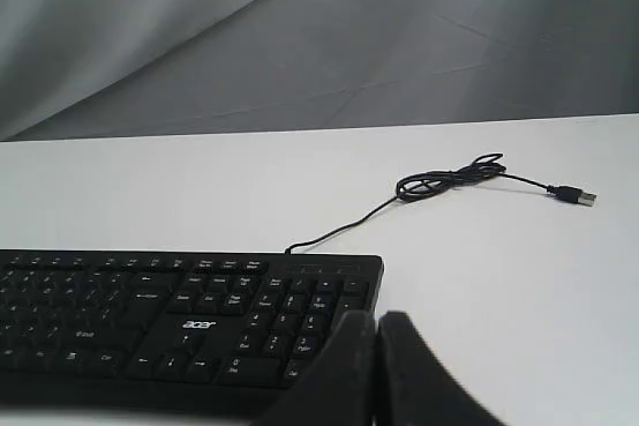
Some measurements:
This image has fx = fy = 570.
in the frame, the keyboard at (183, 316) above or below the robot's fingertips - Above.
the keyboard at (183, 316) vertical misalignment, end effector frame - Down by 12.3 cm.
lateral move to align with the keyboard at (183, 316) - Left by 12.5 cm.
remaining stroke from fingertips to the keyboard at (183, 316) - 24.5 cm.
